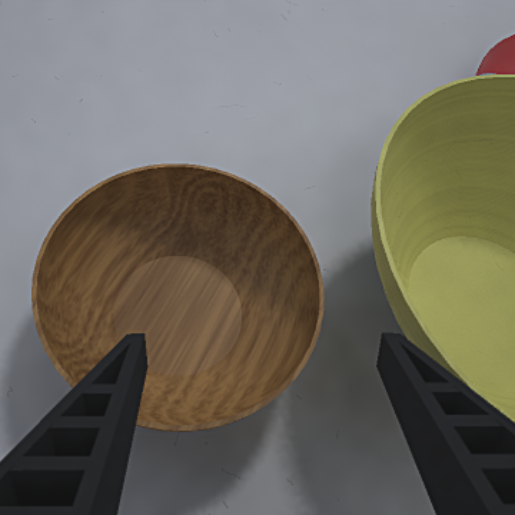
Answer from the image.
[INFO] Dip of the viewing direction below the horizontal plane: 60 deg
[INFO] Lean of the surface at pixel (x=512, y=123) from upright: 29 deg
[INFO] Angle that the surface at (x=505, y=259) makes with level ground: 0 deg
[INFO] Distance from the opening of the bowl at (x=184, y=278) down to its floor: 3cm
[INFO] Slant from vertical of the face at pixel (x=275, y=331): 46 deg
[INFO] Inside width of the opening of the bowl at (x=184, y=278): 9cm
